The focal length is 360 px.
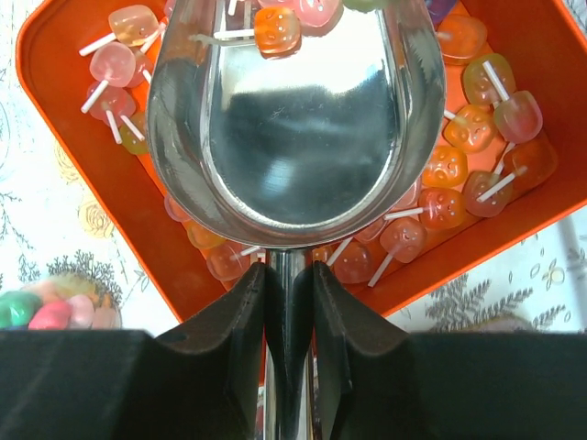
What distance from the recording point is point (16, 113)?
0.22 metres

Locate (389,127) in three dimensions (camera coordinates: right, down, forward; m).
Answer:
(0.036, -0.036, 0.136)

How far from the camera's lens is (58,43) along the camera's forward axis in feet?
0.55

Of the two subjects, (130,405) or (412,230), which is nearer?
(130,405)

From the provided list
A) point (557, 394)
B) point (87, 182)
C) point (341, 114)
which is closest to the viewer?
point (557, 394)

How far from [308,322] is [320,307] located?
2.6 centimetres

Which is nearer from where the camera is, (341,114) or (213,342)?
(213,342)

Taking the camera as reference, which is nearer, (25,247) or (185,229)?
(185,229)

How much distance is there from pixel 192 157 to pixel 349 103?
0.211ft

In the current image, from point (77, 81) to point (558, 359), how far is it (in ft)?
0.71

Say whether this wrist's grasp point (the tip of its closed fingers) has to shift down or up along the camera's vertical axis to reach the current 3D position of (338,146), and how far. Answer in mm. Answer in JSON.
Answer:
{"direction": "up", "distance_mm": 49}

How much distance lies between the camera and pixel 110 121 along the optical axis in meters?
0.19

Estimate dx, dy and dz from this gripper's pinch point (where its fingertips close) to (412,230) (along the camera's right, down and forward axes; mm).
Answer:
(61, -16, 32)

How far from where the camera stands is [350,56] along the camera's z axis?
0.13m

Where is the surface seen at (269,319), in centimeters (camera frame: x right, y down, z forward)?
(-0.9, 3.4, 12.8)

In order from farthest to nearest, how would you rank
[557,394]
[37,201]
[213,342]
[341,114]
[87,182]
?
[37,201], [87,182], [341,114], [213,342], [557,394]

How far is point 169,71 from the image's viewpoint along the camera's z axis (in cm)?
13.8

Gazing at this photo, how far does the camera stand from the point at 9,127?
0.22 metres

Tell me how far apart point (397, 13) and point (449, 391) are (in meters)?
0.14

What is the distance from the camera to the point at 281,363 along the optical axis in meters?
0.12

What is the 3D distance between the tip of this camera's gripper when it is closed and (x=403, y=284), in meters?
0.06

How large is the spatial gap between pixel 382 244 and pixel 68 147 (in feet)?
0.51

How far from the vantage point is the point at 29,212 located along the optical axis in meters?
0.23

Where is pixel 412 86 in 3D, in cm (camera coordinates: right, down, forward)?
(4.4, -5.1, 13.3)

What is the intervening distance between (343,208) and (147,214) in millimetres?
108

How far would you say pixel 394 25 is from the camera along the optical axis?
0.13 metres

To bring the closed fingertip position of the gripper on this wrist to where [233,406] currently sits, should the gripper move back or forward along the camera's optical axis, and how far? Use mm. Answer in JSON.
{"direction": "back", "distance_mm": 78}
